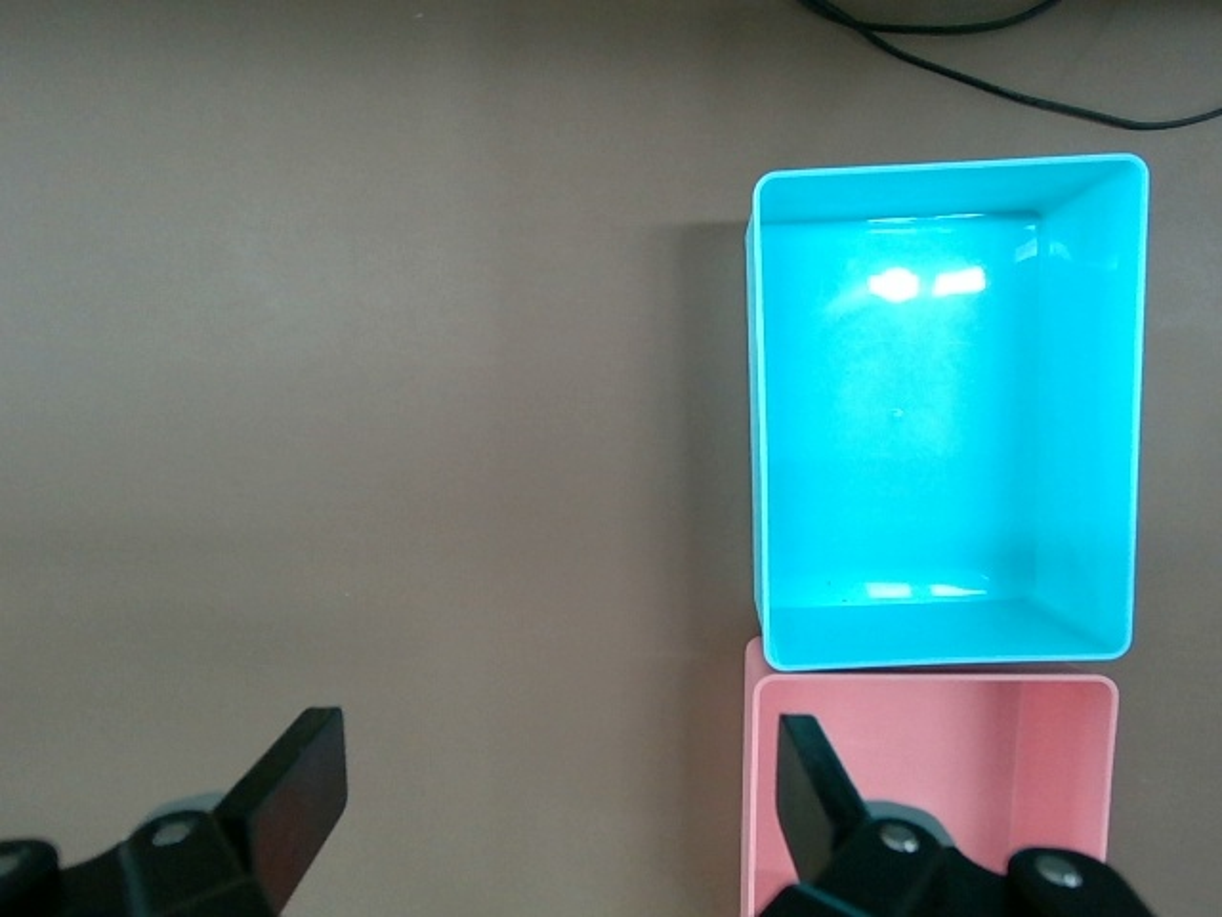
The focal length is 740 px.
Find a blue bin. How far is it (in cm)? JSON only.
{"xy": [946, 459], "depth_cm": 56.9}
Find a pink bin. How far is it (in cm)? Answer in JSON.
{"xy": [953, 803], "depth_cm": 59.5}
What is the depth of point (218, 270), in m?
0.569
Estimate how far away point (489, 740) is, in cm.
60.3
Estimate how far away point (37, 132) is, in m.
0.561
